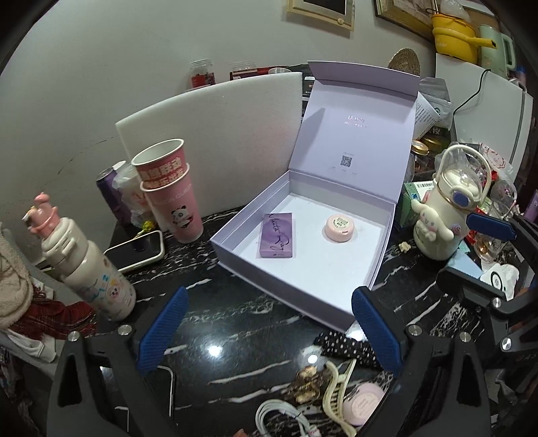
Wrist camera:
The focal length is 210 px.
gripper aperture needed for the purple palette? I need it in meters. Roughly is fine. Digits only. 0.05
Compute the norm of the vector from the open lilac gift box at pixel column 348, row 269 to the white foam board at pixel column 215, row 134. I need it in meters. Roughly is fine. Digits only. 0.31
Roughly how far is the round pink compact at pixel column 340, row 229 from the phone at pixel column 138, row 250 in the actual scene? I need it in meters. Roughly is fine. Digits only. 0.37
